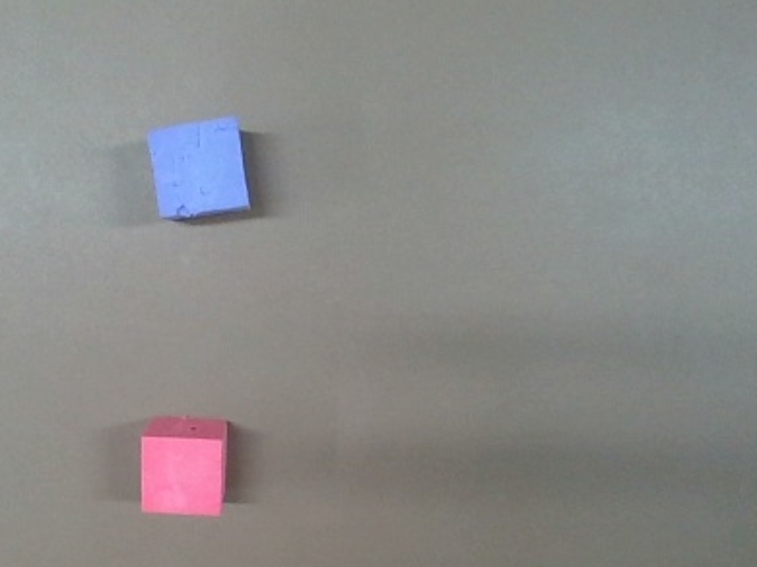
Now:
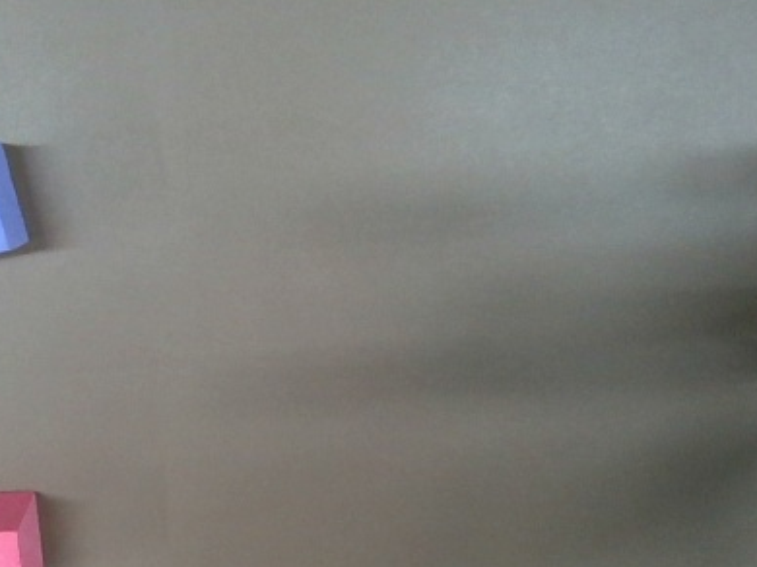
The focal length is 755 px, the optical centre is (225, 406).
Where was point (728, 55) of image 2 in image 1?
out of view
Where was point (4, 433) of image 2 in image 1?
[208, 368]
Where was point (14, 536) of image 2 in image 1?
[218, 445]
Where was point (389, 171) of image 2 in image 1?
[550, 168]
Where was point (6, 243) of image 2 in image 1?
[246, 200]
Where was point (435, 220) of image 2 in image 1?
[587, 211]
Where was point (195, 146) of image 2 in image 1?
[391, 140]
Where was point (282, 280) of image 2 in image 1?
[452, 254]
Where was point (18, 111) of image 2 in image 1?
[254, 105]
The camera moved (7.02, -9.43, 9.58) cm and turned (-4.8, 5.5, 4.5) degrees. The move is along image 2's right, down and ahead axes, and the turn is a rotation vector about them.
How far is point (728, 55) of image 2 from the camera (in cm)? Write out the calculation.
Same point in image 1: out of view, so can't triangulate
Depth by eye ≈ 45.1 cm
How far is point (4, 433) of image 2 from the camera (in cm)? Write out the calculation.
Same point in image 1: (208, 368)
Lens distortion: small
Corrected for the turn = (208, 368) rotated by (4.8, -5.5, -4.5) degrees = (129, 308)
Disparity in x = 129 − 4 = 125 px
Pixels from centre = 129 − 225 = -96 px
Depth = (focal length × move right − pixels from centre × move ahead) / disparity = (755 × 7.02 − (-96) × 9.58) / 125 = (5300.1 − (-919.68)) / 125 = 6219.78 / 125 = 49.8 cm
